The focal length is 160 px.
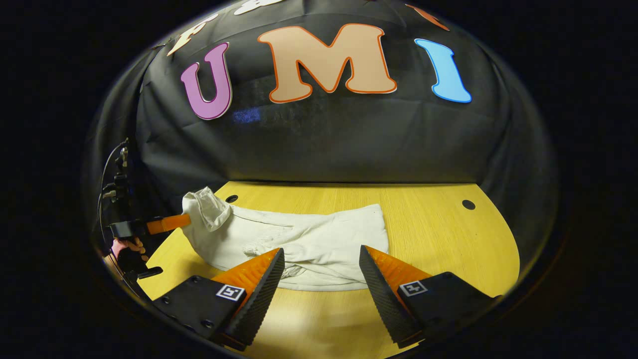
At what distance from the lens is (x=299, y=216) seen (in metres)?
0.437

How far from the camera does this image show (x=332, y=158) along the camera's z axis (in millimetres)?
489

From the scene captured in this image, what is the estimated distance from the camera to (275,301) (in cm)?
21.6

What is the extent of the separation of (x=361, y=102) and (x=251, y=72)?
0.324m

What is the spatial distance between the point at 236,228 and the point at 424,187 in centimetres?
63.0

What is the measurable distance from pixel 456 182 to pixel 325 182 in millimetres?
522

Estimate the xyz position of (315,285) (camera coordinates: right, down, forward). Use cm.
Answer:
(-0.8, 21.9, 24.5)

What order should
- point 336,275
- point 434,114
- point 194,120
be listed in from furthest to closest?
point 194,120 → point 434,114 → point 336,275

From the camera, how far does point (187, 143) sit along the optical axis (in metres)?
0.461

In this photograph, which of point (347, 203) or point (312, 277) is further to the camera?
point (347, 203)

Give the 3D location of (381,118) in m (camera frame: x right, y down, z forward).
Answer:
(0.170, -0.204, 0.386)

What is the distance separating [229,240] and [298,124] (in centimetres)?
41.0

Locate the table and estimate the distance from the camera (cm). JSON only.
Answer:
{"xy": [438, 239], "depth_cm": 29.0}

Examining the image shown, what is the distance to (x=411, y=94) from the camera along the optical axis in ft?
1.072

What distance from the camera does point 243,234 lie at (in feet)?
1.245

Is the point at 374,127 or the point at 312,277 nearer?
the point at 312,277

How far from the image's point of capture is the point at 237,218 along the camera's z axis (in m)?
0.441

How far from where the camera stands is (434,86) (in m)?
0.287

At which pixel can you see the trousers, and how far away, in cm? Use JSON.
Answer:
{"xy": [309, 239], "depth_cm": 34.2}
